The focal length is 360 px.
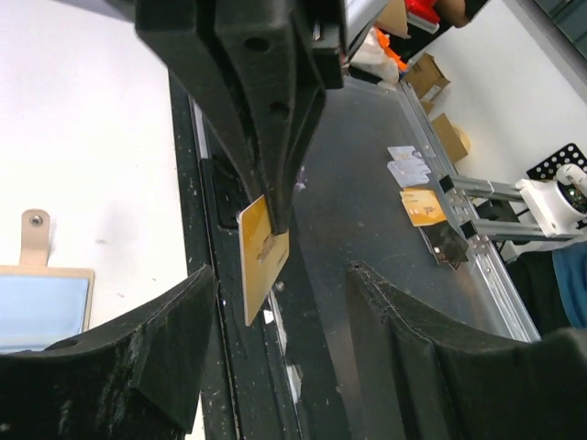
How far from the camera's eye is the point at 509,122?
209.6cm

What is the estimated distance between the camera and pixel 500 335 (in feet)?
2.011

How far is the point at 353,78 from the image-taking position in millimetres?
814

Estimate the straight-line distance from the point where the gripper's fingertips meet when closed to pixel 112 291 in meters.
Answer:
0.278

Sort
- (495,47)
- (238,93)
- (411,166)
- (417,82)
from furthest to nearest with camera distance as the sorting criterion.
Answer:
(417,82)
(495,47)
(411,166)
(238,93)

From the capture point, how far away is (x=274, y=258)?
0.671ft

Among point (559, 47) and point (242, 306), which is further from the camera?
point (559, 47)

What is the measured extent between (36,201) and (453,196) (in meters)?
0.712

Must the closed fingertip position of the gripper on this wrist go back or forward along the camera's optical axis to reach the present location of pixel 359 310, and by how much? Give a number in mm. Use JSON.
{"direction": "back", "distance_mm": 30}

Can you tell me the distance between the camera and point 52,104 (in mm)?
428

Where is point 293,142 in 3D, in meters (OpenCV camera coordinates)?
(-0.001, -0.040, 0.177)

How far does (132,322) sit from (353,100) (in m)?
0.759

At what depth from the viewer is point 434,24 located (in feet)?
4.078

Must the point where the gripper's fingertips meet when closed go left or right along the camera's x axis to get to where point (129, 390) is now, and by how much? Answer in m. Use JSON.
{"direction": "left", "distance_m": 0.027}

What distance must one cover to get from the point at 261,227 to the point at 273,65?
0.269 feet

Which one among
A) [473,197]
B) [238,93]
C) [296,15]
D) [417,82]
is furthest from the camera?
[417,82]

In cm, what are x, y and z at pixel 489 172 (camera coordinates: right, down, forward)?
(118.9, -31.7, 219.2)

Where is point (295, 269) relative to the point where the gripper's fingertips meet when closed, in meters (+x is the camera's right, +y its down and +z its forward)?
(0.006, 0.040, 0.328)

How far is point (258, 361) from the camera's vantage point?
39.4 centimetres

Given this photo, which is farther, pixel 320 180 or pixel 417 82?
pixel 417 82

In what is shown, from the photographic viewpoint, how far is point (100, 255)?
14.51 inches

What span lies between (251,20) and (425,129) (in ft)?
2.736

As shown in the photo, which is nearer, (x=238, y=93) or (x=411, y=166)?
(x=238, y=93)

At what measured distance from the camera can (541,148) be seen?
195.3 centimetres

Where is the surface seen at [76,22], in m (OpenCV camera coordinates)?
(-0.316, -0.291, 0.511)

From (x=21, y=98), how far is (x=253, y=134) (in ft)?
1.344

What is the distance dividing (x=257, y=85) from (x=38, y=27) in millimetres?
525
